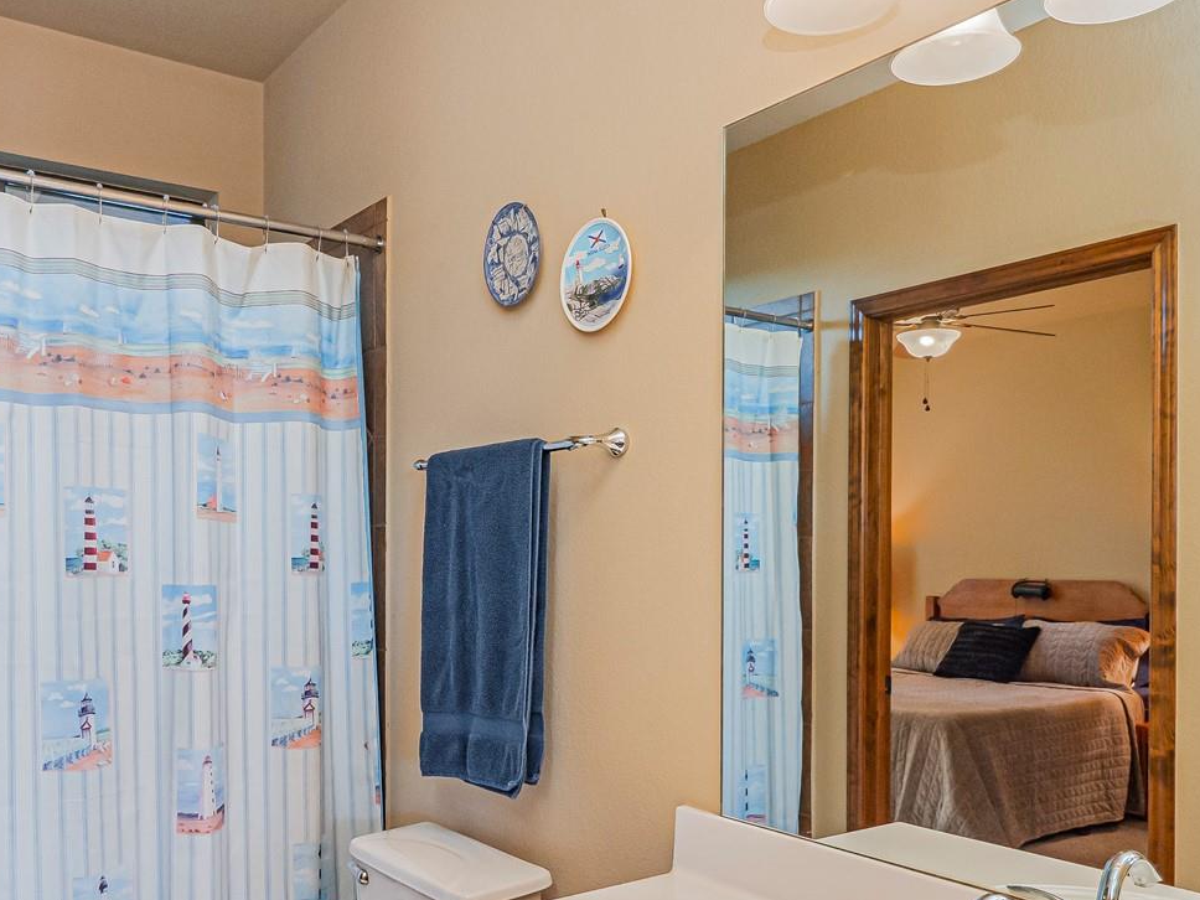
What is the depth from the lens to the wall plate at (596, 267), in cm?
183.1
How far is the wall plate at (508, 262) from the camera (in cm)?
203.8
